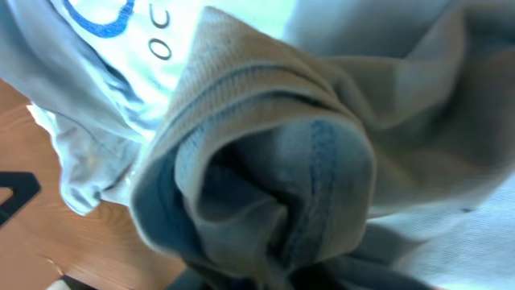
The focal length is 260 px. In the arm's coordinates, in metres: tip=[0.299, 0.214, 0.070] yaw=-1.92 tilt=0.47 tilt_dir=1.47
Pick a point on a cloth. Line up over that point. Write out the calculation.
Cloth: at (308, 144)
Spot straight below the gripper: (308, 153)
Error right in the picture ≈ 0.011 m
Error up in the picture ≈ 0.036 m
Picture right, in the arm's axes = (cos(yaw), sin(yaw)) = (cos(-1.92), sin(-1.92)) = (-0.342, -0.940)
Picture up, in the arm's axes = (-sin(yaw), cos(yaw)) = (0.940, -0.342)
Move = error right × picture right + error up × picture up = 0.011 × (-0.342, -0.940) + 0.036 × (0.940, -0.342) = (0.030, -0.023) m
New position = tip + move = (0.299, 0.214) + (0.030, -0.023) = (0.329, 0.191) m
Distance to move = √(0.030² + (-0.023)²) = 0.038 m
Lined up to begin with (within 0.02 m)? 0.038 ≥ 0.02, so no
